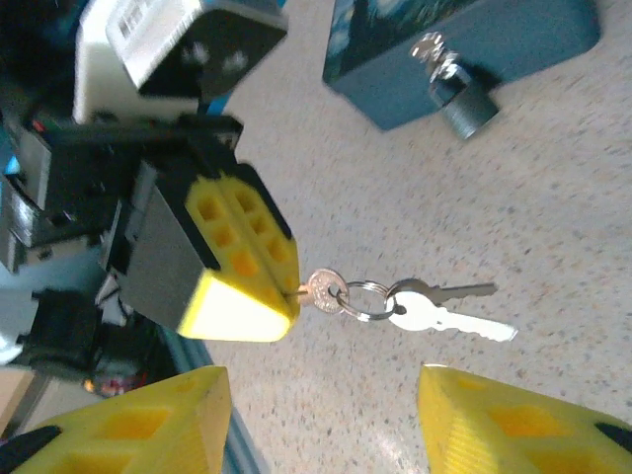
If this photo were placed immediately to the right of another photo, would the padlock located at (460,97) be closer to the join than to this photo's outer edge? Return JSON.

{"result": "no"}

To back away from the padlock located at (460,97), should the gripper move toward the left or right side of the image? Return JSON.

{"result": "left"}

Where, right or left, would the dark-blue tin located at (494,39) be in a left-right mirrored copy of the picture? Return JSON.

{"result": "left"}

